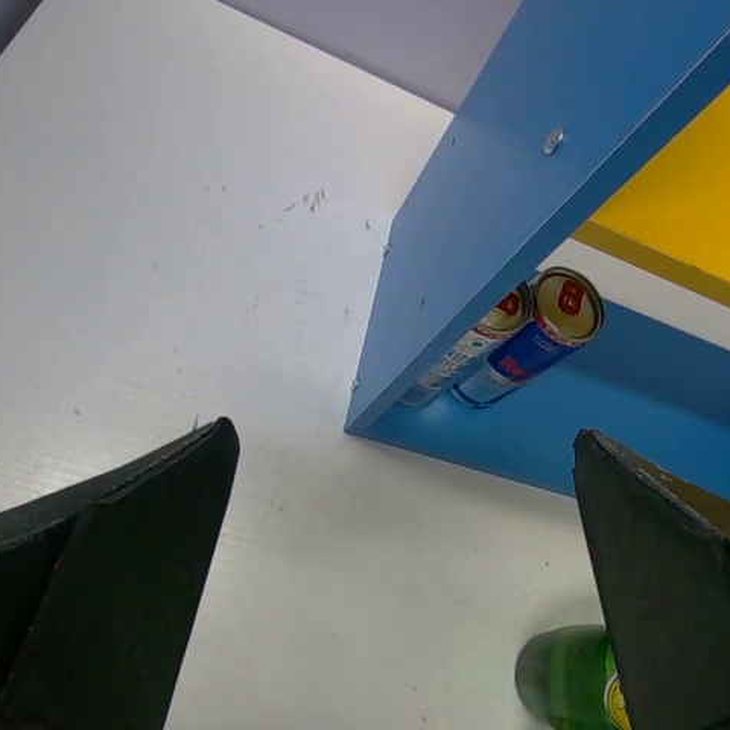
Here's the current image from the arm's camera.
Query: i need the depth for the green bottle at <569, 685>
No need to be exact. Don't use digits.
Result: Three hundred sixty-two millimetres.
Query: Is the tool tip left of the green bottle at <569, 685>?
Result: Yes.
